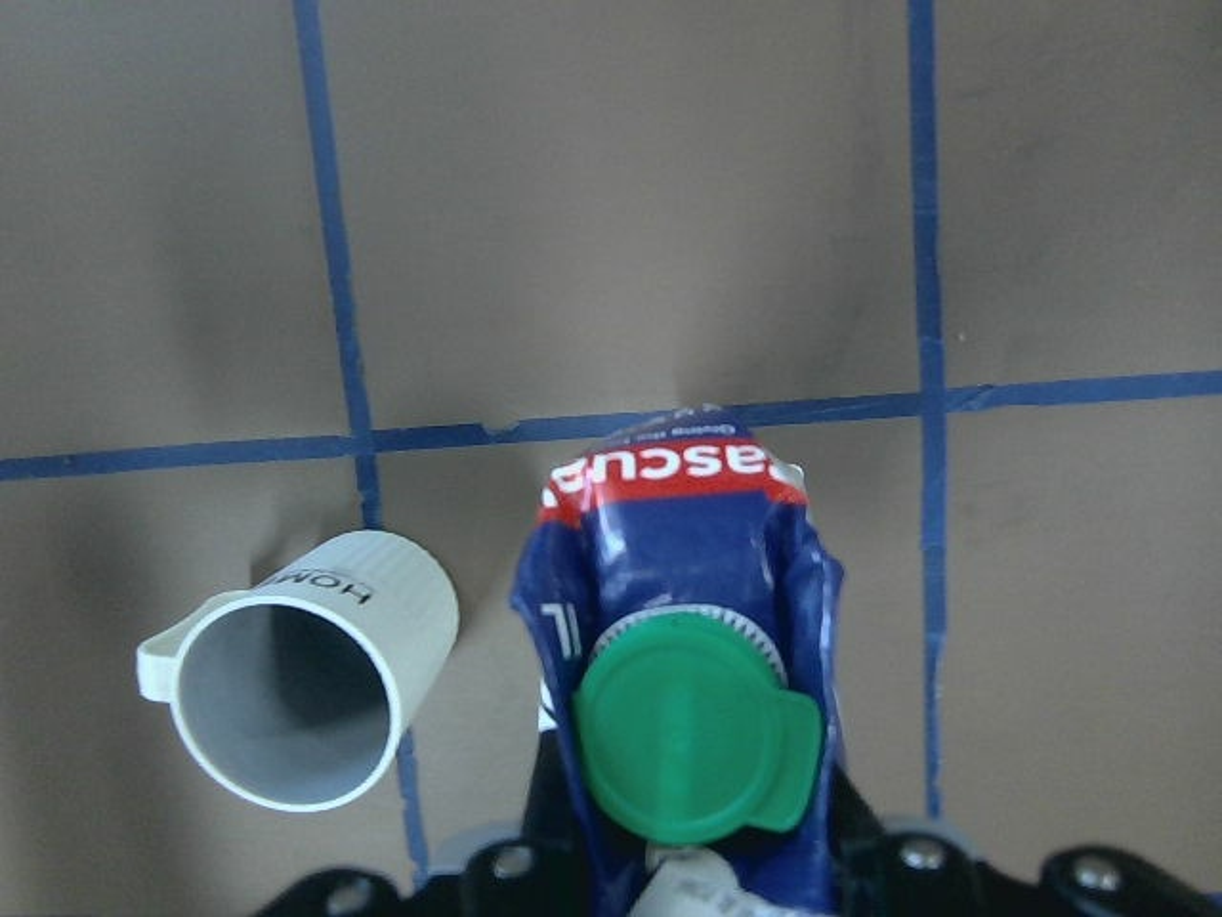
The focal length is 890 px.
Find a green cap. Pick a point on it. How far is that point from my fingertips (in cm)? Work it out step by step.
Where the fingertips would meet: at (680, 778), depth ≈ 16.0 cm
Green cap: at (697, 746), depth ≈ 12.5 cm
Ahead = object depth - fingertip depth = 12.5 - 16.0 = -3.5 cm
Right of the fingertips ≈ 0.0 cm
Down from the fingertips ≈ -1.7 cm
Straight-line distance = √(ahead² + right² + down²) = √((-3.5)² + 0.0² + (-1.7)²) = 3.9 cm
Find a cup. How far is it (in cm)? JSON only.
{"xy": [294, 679], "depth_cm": 38.6}
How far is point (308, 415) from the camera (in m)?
0.392
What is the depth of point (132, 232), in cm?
38.2
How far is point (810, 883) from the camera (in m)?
0.129
